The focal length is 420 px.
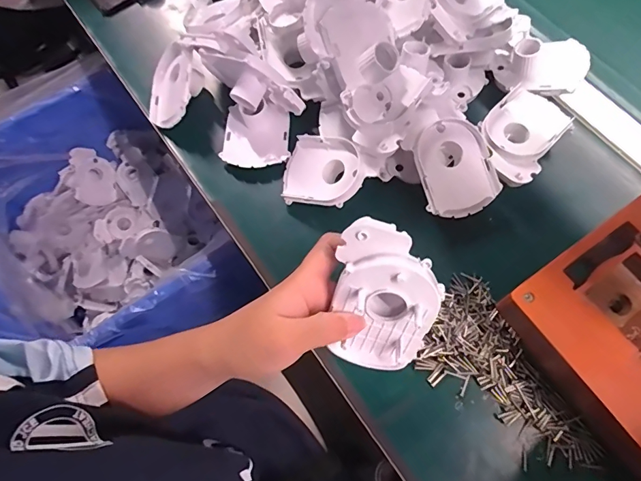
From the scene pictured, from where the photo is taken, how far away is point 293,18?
0.40m

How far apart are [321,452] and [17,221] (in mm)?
677

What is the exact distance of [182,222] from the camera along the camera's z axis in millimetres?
796

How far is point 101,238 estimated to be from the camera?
77.5 cm

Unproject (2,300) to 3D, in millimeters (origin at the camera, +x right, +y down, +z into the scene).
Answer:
(-443, 85, 625)

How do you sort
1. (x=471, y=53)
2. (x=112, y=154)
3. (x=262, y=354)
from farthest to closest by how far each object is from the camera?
(x=112, y=154)
(x=471, y=53)
(x=262, y=354)

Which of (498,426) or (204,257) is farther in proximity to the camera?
(204,257)

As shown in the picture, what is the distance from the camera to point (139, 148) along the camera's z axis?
2.627 ft

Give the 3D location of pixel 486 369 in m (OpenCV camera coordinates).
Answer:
(0.137, 0.106, 0.336)

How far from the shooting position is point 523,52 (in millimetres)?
402

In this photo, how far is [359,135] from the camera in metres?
0.37

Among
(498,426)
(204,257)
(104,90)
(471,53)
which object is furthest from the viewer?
(104,90)

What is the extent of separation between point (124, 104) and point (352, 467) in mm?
677

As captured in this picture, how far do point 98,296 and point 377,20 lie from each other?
0.73 m

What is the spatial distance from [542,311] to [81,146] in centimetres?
76.9

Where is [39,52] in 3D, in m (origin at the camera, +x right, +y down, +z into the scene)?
(-0.573, -0.385, 0.909)

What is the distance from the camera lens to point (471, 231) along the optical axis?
38.6 cm

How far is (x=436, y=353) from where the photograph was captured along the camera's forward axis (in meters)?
0.34

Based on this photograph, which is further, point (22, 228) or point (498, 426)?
point (22, 228)

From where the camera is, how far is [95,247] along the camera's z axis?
80.9cm

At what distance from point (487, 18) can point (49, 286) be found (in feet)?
2.71

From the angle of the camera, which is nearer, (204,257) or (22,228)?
(204,257)

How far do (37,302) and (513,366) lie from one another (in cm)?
69.7
